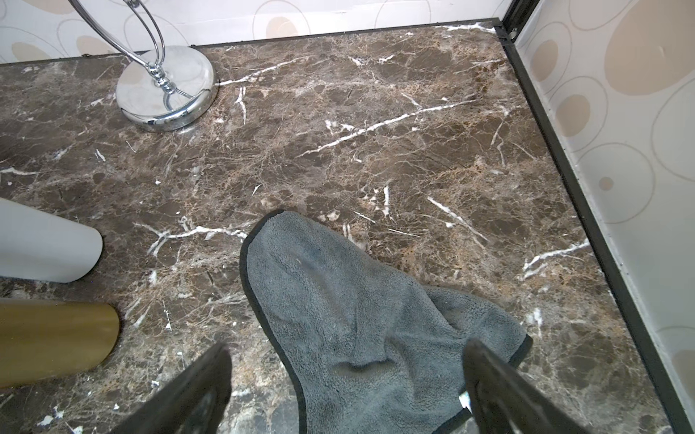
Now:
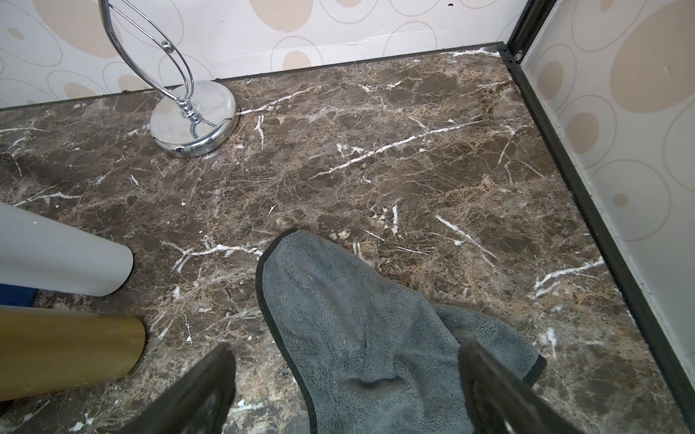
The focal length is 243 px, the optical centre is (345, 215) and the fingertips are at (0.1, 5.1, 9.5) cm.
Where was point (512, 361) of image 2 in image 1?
[500, 341]
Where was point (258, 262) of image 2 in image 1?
[242, 245]
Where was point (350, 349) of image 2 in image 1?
[340, 333]
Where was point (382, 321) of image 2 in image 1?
[373, 304]
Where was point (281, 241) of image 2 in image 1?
[266, 223]
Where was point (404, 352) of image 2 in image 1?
[395, 335]
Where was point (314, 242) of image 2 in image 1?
[302, 224]
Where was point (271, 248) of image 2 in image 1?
[256, 230]
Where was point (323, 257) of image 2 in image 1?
[311, 240]
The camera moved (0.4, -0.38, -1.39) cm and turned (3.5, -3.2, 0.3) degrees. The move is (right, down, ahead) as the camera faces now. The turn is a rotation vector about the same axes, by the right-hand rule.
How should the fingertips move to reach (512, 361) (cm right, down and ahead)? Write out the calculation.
In image 1: (500, 341)
Lens distortion: small
Corrected for the turn = (500, 341) rotated by (-3.5, 3.2, -0.3) degrees = (527, 365)
Shift in x = 527 − 512 = 15 px
Pixels from centre = 527 − 345 = 182 px
Depth = (focal length × move right − pixels from centre × move ahead) ÷ shift = (243 × 0.4 − 182 × (-1.39)) ÷ 15 = (97.2 − (-252.98)) ÷ 15 = 350.18 ÷ 15 = 23.3 cm
Right of the camera ≈ 16.0 cm
Down from the camera ≈ 13.1 cm
Offset = (right, down, depth) − fingertips = (16.0, 13.1, 23.3) − (0.1, 5.1, 9.5) = (15.9, 8.0, 13.8) cm
Between the fingers? no
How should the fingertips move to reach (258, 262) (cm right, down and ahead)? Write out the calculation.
In image 1: (242, 245)
Lens distortion: small
Corrected for the turn = (242, 245) rotated by (-3.5, 3.2, -0.3) degrees = (257, 260)
Shift in y = 260 − 262 = -2 px, too small to triangulate
Estimated depth ≈ 30.7 cm
Right of the camera ≈ -11.0 cm
Down from the camera ≈ 5.6 cm
Offset = (right, down, depth) − fingertips = (-11.0, 5.6, 30.7) − (0.1, 5.1, 9.5) = (-11.1, 0.5, 21.2) cm
Between the fingers? no
